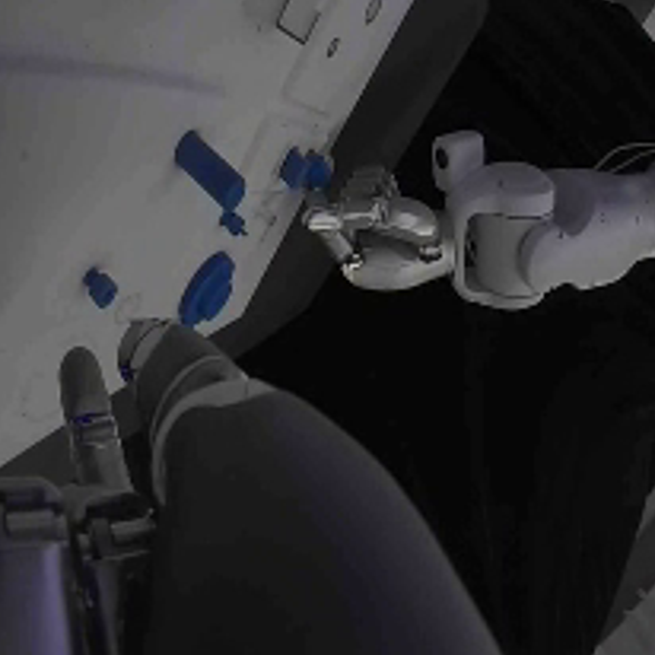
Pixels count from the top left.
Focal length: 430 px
Which of these is closer to the viewer: the point at column 52, row 376 or the point at column 335, row 33? Answer in a sentence. Answer: Of the point at column 52, row 376 and the point at column 335, row 33, the camera is closer to the point at column 52, row 376.
Which of these is closer to the viewer: the point at column 163, row 157 or the point at column 354, row 49? Answer in a sentence. Answer: Of the point at column 163, row 157 and the point at column 354, row 49, the camera is closer to the point at column 163, row 157.
Which of these is closer to the viewer: the point at column 33, row 39 or the point at column 81, row 240? Answer in a sentence. Answer: Of the point at column 33, row 39 and the point at column 81, row 240, the camera is closer to the point at column 33, row 39.
What distance separates the point at column 268, row 122 from the camera? Answer in a sentence. Answer: The estimated depth of the point at column 268, row 122 from the camera is 0.288 metres.
Find the real distance, not the image one, between the point at column 354, row 49 and the point at column 52, row 376. Answer in a sentence. Answer: The segment joining the point at column 354, row 49 and the point at column 52, row 376 has a length of 0.298 metres.
The point at column 163, row 157 from the point at column 33, row 39, distance? Answer in a sentence. Answer: The 3D distance between the point at column 163, row 157 and the point at column 33, row 39 comes to 0.084 metres.
